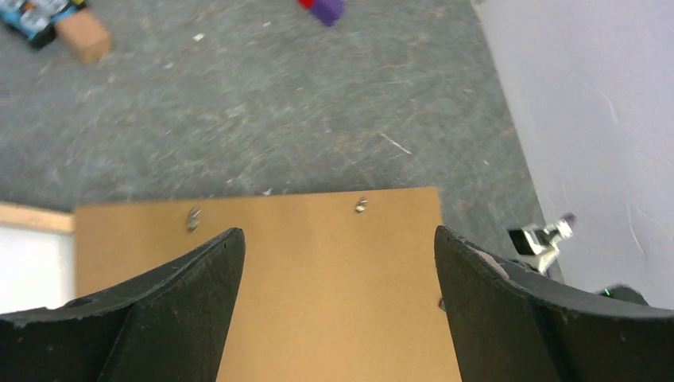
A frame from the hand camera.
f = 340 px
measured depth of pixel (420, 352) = 0.409 m
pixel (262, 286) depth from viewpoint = 0.343 m
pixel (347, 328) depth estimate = 0.378 m
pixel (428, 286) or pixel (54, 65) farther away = pixel (428, 286)
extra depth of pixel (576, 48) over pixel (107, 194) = 0.344 m
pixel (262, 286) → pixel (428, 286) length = 0.210 m
